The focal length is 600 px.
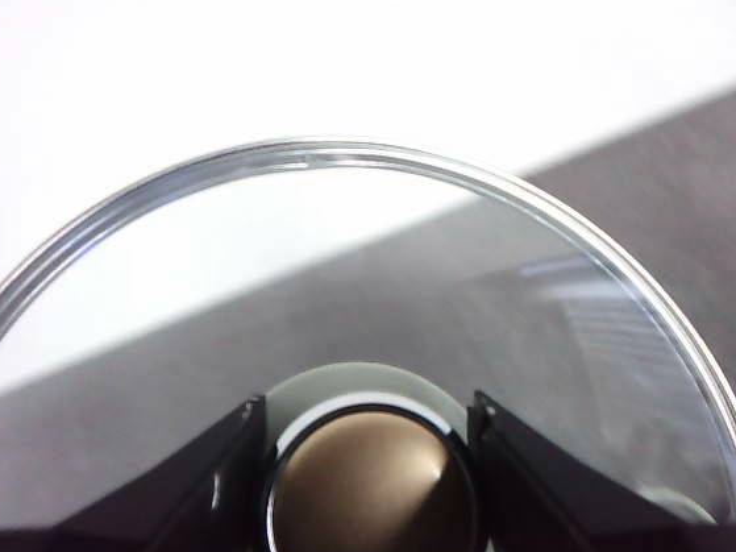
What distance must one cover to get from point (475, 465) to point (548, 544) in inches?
1.25

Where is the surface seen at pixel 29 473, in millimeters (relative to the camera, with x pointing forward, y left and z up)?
(660, 375, -219)

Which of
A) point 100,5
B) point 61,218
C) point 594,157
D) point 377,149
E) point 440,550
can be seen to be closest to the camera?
point 440,550

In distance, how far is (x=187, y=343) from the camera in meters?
0.751

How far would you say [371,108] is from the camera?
2.240 feet

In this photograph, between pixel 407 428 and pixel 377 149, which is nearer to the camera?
pixel 407 428

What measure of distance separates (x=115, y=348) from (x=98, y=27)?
39.6 cm

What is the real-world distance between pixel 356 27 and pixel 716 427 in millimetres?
552

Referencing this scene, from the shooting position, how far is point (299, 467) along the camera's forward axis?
106mm

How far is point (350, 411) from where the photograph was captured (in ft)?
0.359

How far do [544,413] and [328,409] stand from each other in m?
0.460

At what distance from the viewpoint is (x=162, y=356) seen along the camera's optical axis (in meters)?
0.746

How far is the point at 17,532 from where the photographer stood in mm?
57

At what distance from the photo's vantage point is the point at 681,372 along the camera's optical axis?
0.897ft

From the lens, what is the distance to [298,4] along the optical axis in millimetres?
590

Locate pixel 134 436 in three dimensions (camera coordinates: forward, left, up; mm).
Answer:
(674, 263, -182)

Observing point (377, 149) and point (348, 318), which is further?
point (348, 318)
